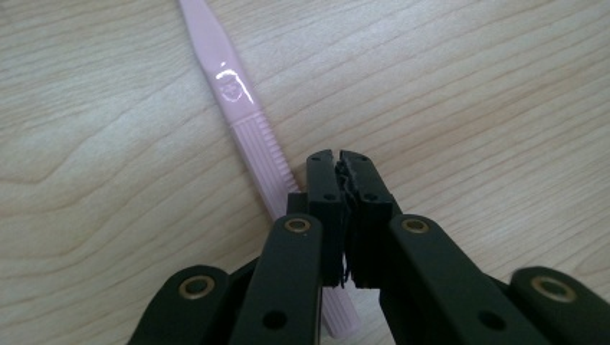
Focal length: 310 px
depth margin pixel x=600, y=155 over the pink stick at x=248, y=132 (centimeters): 2
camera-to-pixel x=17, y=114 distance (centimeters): 9
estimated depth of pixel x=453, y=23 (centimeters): 11
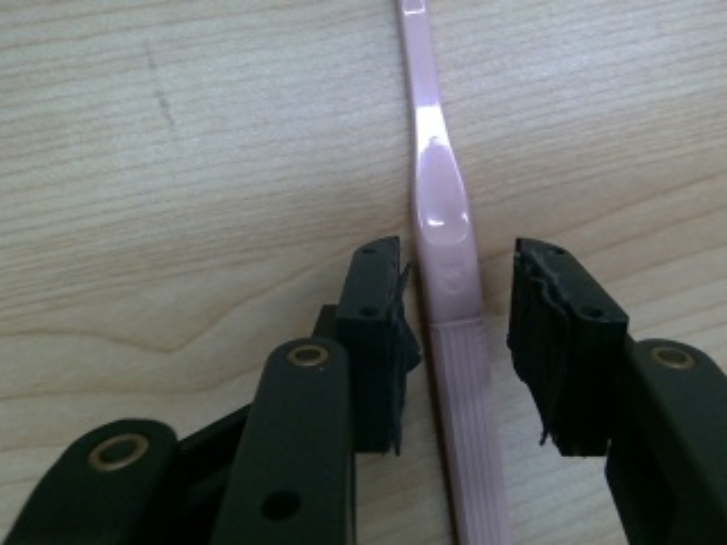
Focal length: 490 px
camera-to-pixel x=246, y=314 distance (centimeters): 11
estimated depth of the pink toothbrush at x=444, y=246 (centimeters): 9
